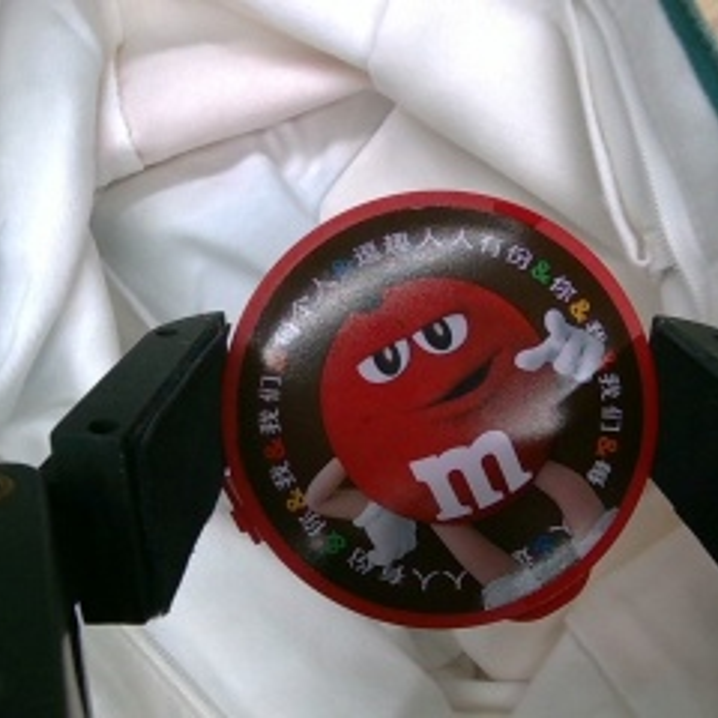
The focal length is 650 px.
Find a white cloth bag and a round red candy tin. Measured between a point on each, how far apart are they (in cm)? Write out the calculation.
White cloth bag: at (133, 139), depth ≈ 22.4 cm
Round red candy tin: at (441, 423), depth ≈ 8.5 cm
Offset across the image ≈ 12.9 cm
Depth offset = 22.4 − 8.5 = 13.9 cm
Total distance = √(offset across the image² + depth offset²) = √(12.9² + 13.9²) = 19.0 cm
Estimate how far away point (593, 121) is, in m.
0.191
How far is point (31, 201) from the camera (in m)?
0.200
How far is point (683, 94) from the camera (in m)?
0.165
